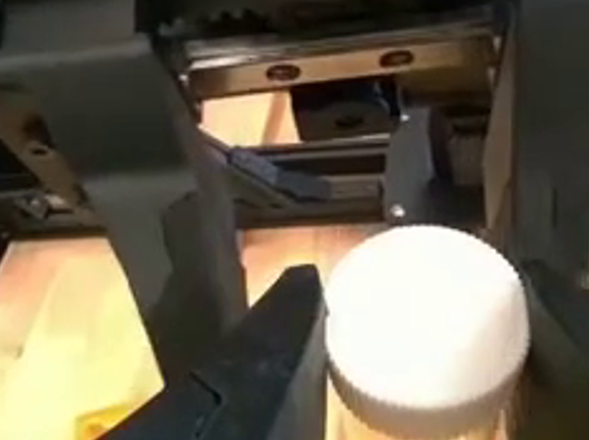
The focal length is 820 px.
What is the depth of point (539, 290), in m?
0.096
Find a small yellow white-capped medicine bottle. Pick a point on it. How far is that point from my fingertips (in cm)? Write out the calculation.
Where the fingertips would meet: at (425, 296), depth ≈ 10.9 cm
Small yellow white-capped medicine bottle: at (426, 330), depth ≈ 9.4 cm
Forward = object depth - fingertip depth = 9.4 - 10.9 = -1.5 cm
Right of the fingertips ≈ -0.1 cm
Down from the fingertips ≈ 0.1 cm
Total distance = √(forward² + right² + down²) = √((-1.5)² + (-0.1)² + 0.1²) = 1.5 cm
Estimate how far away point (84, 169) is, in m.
0.142
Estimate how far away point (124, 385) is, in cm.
50.9
